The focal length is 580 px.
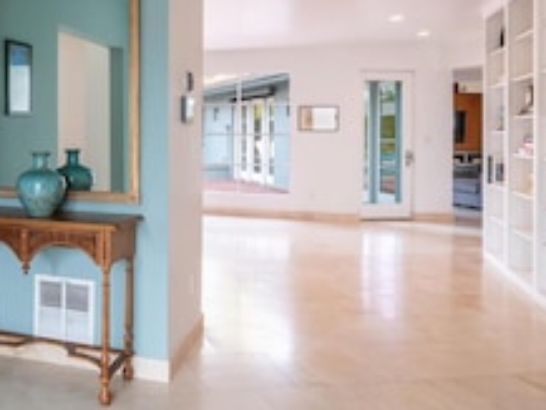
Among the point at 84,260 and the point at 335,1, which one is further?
the point at 335,1

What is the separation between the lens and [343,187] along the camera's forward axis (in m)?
9.03

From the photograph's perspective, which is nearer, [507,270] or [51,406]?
[51,406]

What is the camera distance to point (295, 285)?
520cm

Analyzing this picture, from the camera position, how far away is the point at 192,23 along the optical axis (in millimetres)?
3286

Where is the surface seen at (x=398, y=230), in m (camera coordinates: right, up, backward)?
(1.48, -0.26, -8.48)

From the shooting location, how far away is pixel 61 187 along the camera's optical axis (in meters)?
2.77

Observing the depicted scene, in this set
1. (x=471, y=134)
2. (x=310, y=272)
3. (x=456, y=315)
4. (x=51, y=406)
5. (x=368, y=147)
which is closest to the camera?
(x=51, y=406)

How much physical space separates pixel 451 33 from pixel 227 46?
2920 millimetres

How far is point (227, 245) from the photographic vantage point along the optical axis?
677 cm

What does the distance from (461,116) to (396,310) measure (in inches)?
434

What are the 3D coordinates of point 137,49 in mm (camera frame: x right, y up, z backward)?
(-696, 794, -2808)

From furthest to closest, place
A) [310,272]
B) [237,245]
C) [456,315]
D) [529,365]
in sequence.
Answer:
[237,245], [310,272], [456,315], [529,365]

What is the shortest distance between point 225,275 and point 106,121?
2678 mm

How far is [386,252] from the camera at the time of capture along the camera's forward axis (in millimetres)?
6886

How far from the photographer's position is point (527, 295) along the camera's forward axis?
212 inches

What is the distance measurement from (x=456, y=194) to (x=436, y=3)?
20.6 ft

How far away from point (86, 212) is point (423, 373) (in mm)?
1961

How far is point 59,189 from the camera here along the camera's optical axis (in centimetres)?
275

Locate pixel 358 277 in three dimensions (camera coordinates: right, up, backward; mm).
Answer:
(639, -595, -5638)

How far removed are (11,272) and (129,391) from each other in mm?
919

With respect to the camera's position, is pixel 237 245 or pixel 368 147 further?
pixel 368 147

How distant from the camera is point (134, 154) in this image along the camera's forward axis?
2.90m
